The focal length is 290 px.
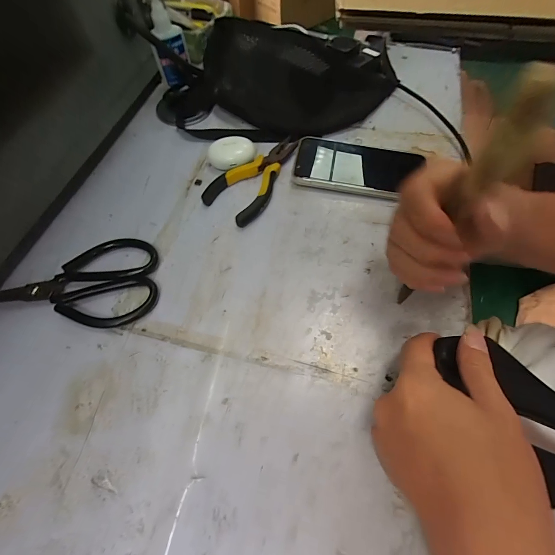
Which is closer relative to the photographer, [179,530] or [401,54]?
[179,530]

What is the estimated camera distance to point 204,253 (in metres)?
0.329

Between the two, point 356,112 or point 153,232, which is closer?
point 153,232

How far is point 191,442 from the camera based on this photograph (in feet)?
0.778

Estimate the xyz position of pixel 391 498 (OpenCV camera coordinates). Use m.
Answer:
(0.087, 0.167, 0.219)

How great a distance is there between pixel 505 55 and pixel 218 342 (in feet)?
2.450

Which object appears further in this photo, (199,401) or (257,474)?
(199,401)

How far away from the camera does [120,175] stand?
0.382 metres

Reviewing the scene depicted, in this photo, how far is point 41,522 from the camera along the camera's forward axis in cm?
21.7

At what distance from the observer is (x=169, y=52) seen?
413mm

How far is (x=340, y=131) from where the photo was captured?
0.414 metres

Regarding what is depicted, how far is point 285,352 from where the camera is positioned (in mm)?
272

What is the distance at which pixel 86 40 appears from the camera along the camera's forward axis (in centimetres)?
33.8

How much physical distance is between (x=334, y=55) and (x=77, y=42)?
31.7 centimetres

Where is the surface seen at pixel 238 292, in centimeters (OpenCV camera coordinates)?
(-4.0, 1.6, 30.1)

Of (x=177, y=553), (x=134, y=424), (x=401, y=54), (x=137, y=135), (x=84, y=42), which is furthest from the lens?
(x=401, y=54)

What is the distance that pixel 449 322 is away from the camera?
282mm

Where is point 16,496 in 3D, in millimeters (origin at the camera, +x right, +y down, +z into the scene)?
(-199, 168, 224)

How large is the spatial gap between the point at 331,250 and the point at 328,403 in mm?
157

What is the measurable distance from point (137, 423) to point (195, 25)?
616 mm

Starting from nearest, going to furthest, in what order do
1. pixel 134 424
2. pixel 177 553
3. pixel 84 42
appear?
pixel 177 553
pixel 134 424
pixel 84 42

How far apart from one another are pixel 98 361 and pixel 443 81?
1.991ft

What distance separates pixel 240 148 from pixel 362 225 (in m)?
0.182
